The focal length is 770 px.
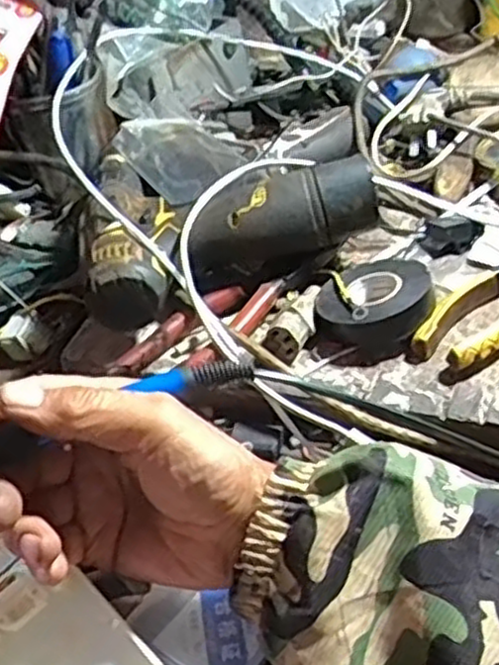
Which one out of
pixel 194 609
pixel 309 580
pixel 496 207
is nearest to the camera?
pixel 309 580

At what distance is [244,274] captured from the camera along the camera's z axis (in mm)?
543

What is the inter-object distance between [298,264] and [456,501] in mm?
251

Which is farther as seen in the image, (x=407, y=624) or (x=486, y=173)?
(x=486, y=173)

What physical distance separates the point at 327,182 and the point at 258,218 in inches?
1.90

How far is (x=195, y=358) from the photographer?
1.585ft

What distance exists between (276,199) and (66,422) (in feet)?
0.773

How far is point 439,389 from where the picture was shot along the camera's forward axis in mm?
447

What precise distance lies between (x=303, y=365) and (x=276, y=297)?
58mm

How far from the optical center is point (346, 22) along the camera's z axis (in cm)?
88.6

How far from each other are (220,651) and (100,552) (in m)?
0.077

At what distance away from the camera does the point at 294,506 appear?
1.061 feet

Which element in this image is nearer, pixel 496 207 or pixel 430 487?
pixel 430 487

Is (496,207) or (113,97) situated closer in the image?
(496,207)

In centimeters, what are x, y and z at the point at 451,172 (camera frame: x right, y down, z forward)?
(15.8, -12.3, 60.5)

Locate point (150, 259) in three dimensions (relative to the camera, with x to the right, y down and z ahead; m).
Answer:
(-0.060, -0.044, 0.491)

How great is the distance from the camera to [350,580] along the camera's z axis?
30.6cm

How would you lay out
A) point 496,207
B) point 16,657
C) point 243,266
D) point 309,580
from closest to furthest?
1. point 309,580
2. point 16,657
3. point 243,266
4. point 496,207

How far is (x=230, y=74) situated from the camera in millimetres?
795

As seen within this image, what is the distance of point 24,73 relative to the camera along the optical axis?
2.152ft

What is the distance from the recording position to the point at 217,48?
77.4 cm

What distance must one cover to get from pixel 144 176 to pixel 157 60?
0.438ft

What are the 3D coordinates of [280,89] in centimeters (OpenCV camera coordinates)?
(3.0, -21.9, 73.5)
